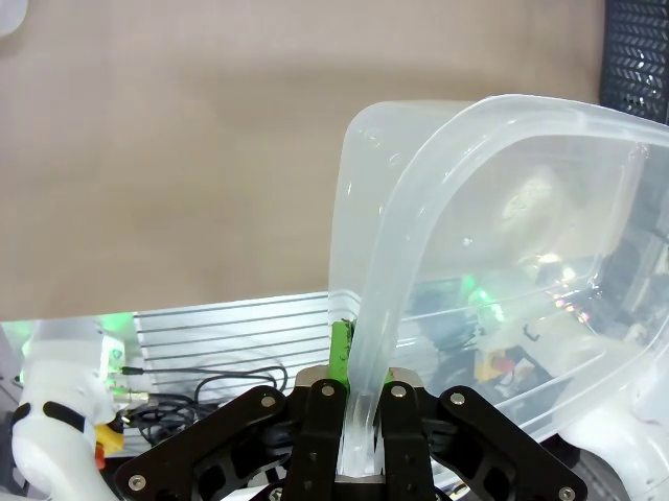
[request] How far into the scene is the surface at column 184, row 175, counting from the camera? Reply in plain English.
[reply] Estimated at 31.5 cm.
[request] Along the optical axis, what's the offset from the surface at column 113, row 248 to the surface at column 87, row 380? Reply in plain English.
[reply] The surface at column 87, row 380 is 9.0 cm farther back.
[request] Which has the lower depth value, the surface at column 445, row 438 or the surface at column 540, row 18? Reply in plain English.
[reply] Looks like the surface at column 445, row 438.
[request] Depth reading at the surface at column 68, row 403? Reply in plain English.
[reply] The depth is 35.2 cm.
